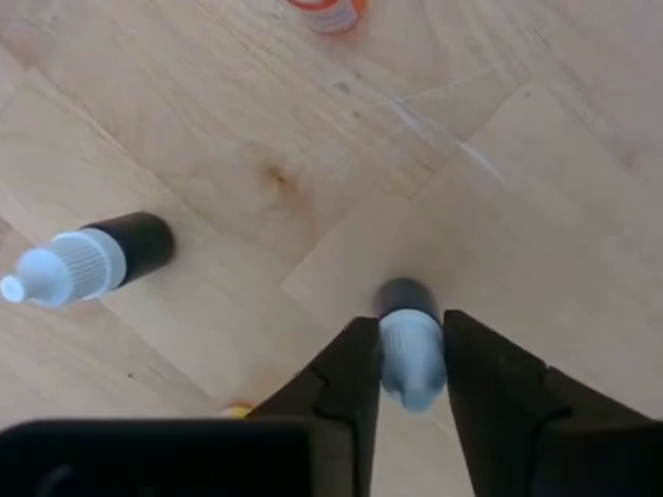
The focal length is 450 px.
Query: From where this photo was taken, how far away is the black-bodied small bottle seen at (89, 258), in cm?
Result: 11.1 centimetres
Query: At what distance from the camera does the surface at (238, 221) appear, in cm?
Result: 13.8 centimetres
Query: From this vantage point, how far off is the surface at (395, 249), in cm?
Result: 13.1 centimetres
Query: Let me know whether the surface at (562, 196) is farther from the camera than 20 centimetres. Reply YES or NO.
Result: NO
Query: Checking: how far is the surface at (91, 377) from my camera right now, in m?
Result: 0.162 metres
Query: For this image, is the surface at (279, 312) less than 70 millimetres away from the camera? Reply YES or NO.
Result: NO
